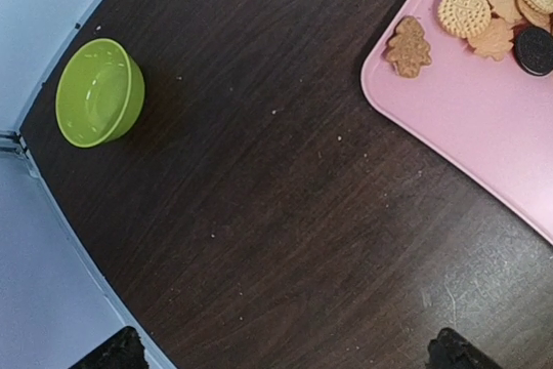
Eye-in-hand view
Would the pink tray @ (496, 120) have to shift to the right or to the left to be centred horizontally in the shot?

left

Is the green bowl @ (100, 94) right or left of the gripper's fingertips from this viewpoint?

left

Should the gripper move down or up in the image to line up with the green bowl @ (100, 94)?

up

